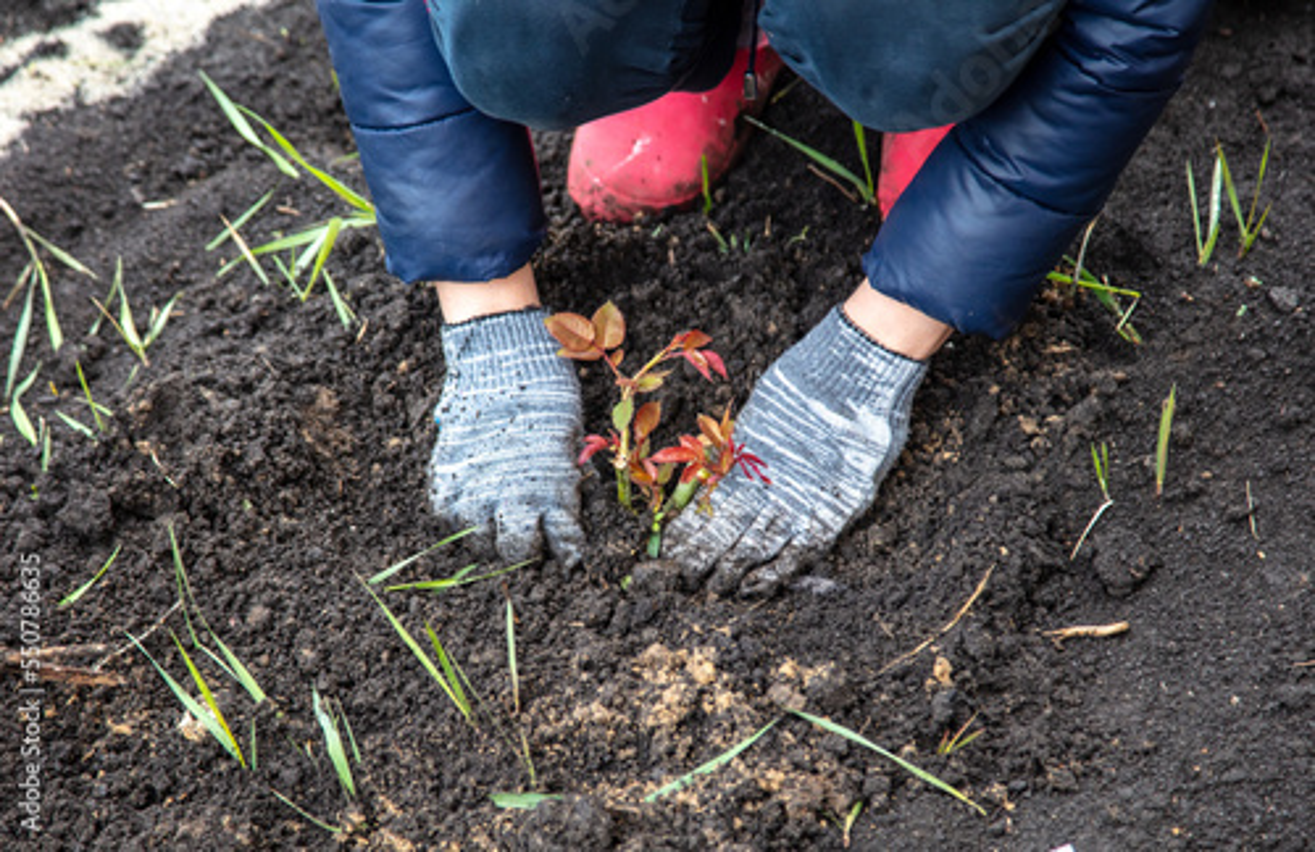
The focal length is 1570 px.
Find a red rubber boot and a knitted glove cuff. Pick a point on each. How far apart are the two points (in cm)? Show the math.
Red rubber boot: at (664, 145), depth ~ 108.4 cm
Knitted glove cuff: at (856, 366), depth ~ 95.6 cm
Offset in the image plane ~ 19.5 cm
Depth offset = 108.4 - 95.6 = 12.8 cm
Distance = sqrt(offset in the image plane**2 + depth offset**2) = sqrt(19.5**2 + 12.8**2) = 23.3 cm
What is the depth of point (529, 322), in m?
0.999
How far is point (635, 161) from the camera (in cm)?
107.7
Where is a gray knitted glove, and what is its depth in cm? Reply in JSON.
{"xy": [806, 461], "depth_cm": 94.6}
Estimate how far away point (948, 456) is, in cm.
96.4
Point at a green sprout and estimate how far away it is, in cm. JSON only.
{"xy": [303, 240], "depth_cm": 106.2}
